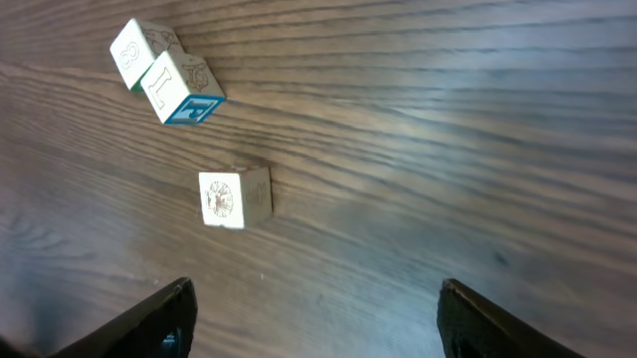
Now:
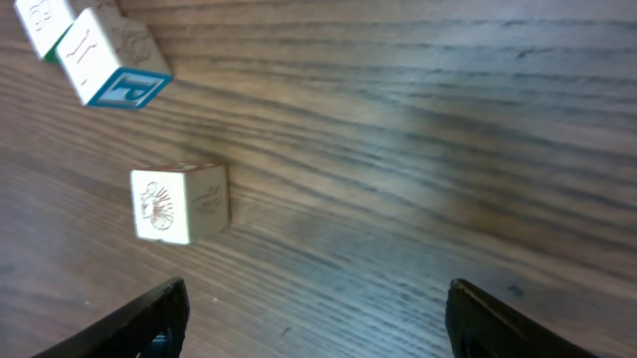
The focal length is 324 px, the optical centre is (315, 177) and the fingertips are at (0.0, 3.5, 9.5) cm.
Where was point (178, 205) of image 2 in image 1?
[236, 198]
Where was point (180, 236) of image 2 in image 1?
[237, 222]
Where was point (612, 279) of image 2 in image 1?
[574, 247]
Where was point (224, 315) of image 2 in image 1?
[270, 288]
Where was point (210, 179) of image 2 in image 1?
[258, 178]
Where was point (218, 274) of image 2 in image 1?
[263, 255]
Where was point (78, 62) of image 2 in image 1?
[157, 91]
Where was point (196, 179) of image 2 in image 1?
[248, 178]
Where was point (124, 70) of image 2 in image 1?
[192, 96]
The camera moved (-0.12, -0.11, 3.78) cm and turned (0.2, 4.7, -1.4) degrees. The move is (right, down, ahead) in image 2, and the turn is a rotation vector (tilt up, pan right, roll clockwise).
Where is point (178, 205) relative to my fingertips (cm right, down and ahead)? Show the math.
In image 1: (236, 198)
Lens distortion: small
Without the rotation = (236, 198) rotated by (-0.2, -4.7, 1.4) degrees = (207, 197)
Parallax in x = 207 − 178 = 29 px
Pixels from centre = 207 − 315 = -108 px
Depth = (focal length × move right − pixels from centre × move ahead) / parallax = (324 × (-0.12) − (-108) × 3.78) / 29 = (-38.88 − (-408.24)) / 29 = 369.36 / 29 = 12.7 cm
Right of the camera = (x − centre x) × depth / focal length = (178 − 315) × 12.7 / 324 = -5.4 cm
Down from the camera = (y − centre y) × depth / focal length = (205 − 177) × 12.7 / 324 = 1.1 cm
From the fingertips = (right, down, depth) − fingertips = (-5.4, 1.1, 12.7) − (0.0, 3.5, 9.5) = (-5.4, -2.4, 3.2) cm
If I closed now, would that point be between the fingertips? no
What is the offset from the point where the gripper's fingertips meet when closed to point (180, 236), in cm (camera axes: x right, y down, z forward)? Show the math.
In image 1: (237, 222)
Lens distortion: small
Without the rotation = (237, 222) rotated by (-0.2, -4.7, 1.4) degrees = (207, 222)
Parallax in x = 207 − 180 = 27 px
Pixels from centre = 207 − 315 = -108 px
Depth = (focal length × move right − pixels from centre × move ahead) / parallax = (324 × (-0.12) − (-108) × 3.78) / 27 = (-38.88 − (-408.24)) / 27 = 369.36 / 27 = 13.7 cm
Right of the camera = (x − centre x) × depth / focal length = (180 − 315) × 13.7 / 324 = -5.7 cm
Down from the camera = (y − centre y) × depth / focal length = (236 − 177) × 13.7 / 324 = 2.5 cm
From the fingertips = (right, down, depth) − fingertips = (-5.7, 2.5, 13.7) − (0.0, 3.5, 9.5) = (-5.7, -1.0, 4.2) cm
If I closed now, would that point be between the fingertips? no
